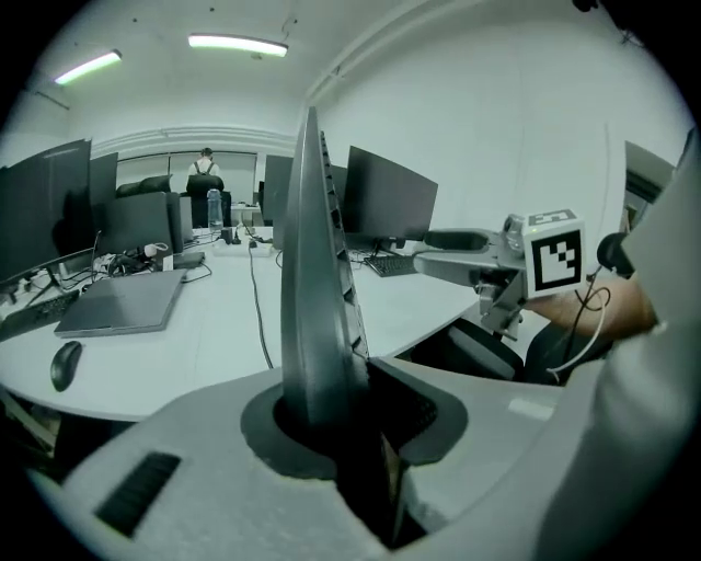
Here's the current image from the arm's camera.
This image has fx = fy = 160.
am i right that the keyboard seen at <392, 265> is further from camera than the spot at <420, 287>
yes
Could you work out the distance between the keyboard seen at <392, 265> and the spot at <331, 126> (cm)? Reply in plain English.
The direct distance between the keyboard seen at <392, 265> and the spot at <331, 126> works out to 283.2 centimetres.
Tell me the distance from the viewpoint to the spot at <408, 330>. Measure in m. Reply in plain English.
From the viewpoint of this photo, the spot at <408, 330> is 0.367 metres away.
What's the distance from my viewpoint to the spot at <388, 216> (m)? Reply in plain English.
The spot at <388, 216> lies at roughly 0.753 metres from the camera.
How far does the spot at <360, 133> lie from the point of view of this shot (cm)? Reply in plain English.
Looking through the camera, the spot at <360, 133> is about 164.6 centimetres away.
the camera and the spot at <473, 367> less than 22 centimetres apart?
no
